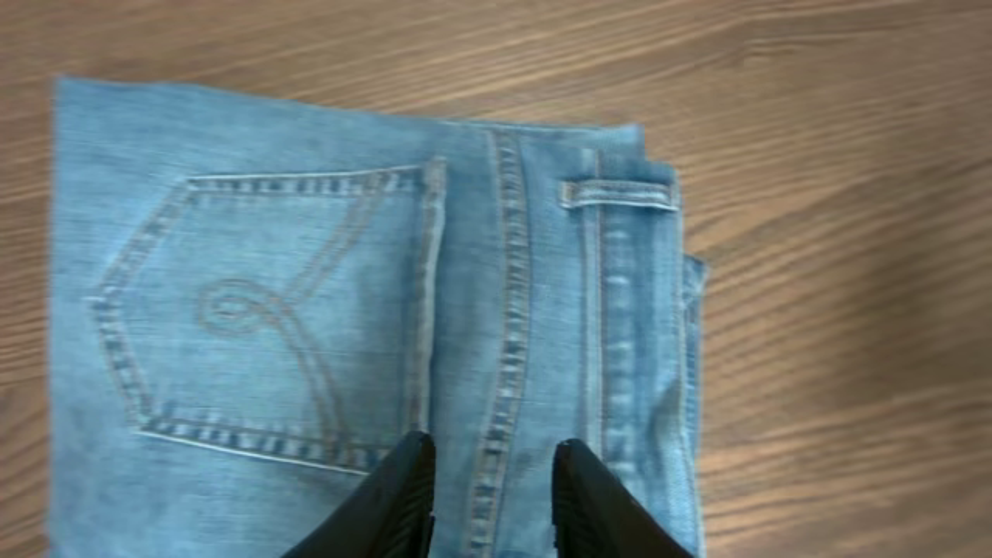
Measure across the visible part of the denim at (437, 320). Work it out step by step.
True span ≈ 33.3 cm
Edges: (51, 318), (697, 322)
Apparent span = √((697 - 51)² + (322 - 318)²) = 646 px
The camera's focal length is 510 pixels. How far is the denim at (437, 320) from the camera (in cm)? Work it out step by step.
Distance = focal length × true span / apparent span = 510 × 33.3 / 646 = 26.3 cm
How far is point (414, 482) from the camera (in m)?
0.08
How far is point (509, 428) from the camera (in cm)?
25.8
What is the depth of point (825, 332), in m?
0.27
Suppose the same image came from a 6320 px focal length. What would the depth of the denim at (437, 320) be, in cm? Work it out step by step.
Distance = focal length × true span / apparent span = 6320 × 33.3 / 646 = 325.8 cm
